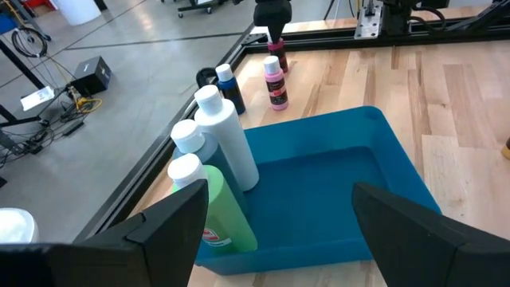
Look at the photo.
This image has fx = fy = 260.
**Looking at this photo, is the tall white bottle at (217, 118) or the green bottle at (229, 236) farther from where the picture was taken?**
tall white bottle

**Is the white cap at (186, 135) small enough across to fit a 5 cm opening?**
yep

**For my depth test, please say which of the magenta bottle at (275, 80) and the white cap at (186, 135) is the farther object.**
magenta bottle

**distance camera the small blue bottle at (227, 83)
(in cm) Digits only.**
47.6

